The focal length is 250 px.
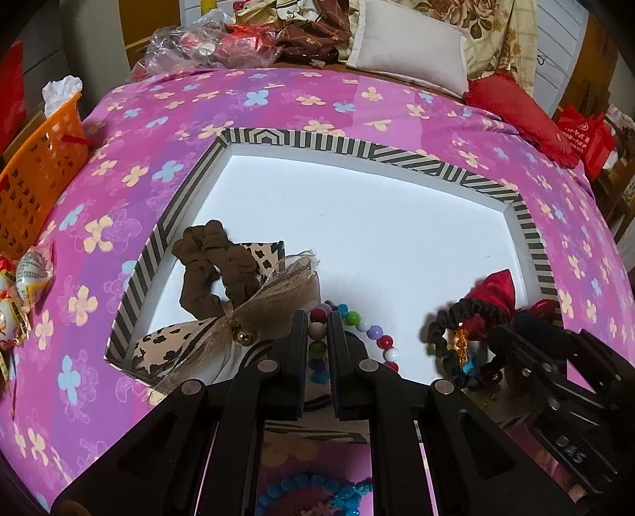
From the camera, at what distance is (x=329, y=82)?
38.5 centimetres

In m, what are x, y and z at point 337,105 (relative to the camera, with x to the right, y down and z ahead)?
(0.031, -0.233, 0.326)

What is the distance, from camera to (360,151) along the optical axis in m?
0.214

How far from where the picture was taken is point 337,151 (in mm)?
218

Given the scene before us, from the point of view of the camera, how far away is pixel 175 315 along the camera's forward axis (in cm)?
14.7

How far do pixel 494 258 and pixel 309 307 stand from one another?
186mm

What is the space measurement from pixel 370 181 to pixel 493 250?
143 millimetres

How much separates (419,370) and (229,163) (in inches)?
9.76

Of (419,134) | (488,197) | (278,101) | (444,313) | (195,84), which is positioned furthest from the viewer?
(195,84)

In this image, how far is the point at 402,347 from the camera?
15.0 centimetres

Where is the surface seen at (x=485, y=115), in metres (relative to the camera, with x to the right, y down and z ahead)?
(0.382, -0.326, 0.394)

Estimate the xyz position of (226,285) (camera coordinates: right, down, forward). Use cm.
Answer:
(-5.4, 1.6, 13.9)

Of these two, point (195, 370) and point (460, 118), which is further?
point (460, 118)

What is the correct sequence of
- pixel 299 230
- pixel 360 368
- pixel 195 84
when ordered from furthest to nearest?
pixel 195 84 → pixel 299 230 → pixel 360 368

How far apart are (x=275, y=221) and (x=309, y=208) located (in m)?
0.031

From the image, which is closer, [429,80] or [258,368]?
[258,368]

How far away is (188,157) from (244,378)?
261mm

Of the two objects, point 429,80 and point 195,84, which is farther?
point 429,80

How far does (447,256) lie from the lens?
0.625 feet

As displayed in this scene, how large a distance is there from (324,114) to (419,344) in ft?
1.014

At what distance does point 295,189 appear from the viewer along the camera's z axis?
0.213 m

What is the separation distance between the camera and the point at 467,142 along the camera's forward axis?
1.037 ft

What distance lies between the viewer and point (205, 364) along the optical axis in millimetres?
115
